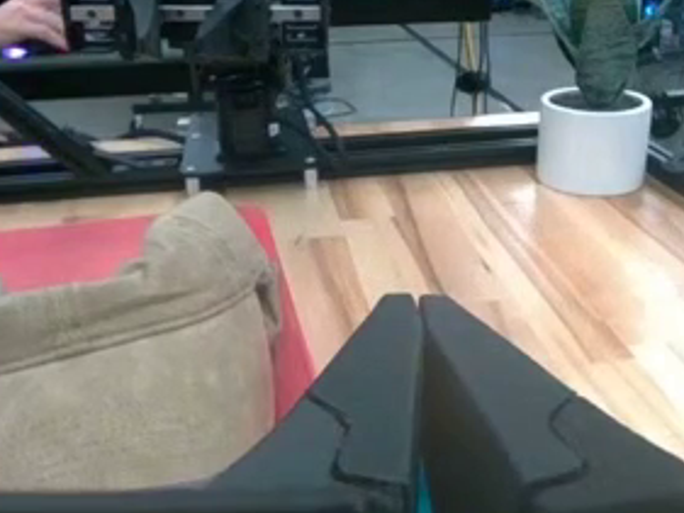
Which is at a greater distance from the camera, the spot at <665, 317> or the spot at <517, 176>?
Answer:
spot at <517, 176>
Which is further into the scene, the spot at <315, 32> or the spot at <429, 331>?
Answer:
spot at <315, 32>
please estimate depth for the spot at <96, 79>
Answer in inches. Number only.
Answer:
41.0
How far away does the spot at <478, 297> sit from the point where this was shot in inches? Number only.
Answer:
20.8
